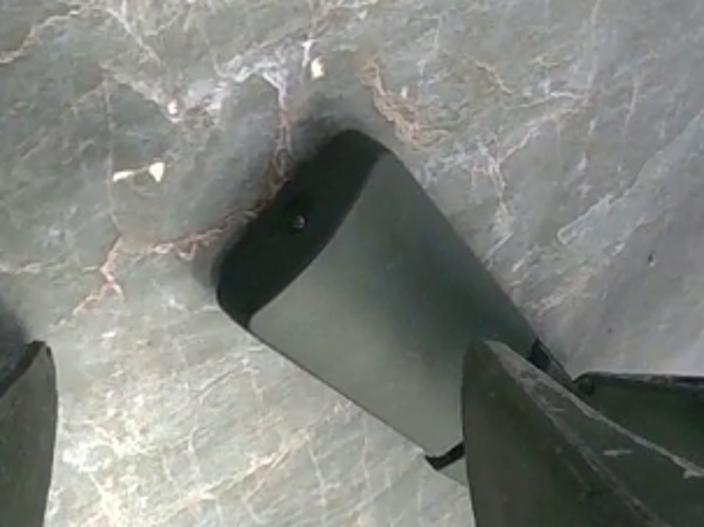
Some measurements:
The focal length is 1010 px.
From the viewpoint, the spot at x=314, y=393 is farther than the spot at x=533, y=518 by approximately 9.7 centimetres.
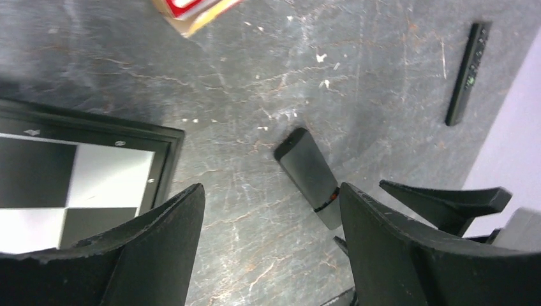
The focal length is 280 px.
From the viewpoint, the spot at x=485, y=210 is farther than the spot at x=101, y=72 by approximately 8.0 centimetres.
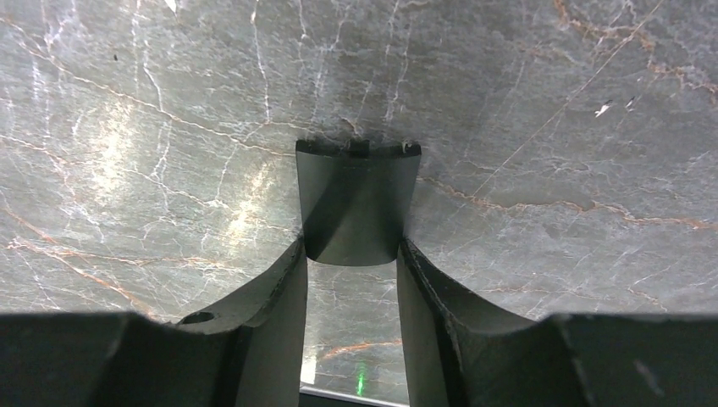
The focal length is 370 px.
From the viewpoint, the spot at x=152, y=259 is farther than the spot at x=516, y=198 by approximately 2.6 centimetres.
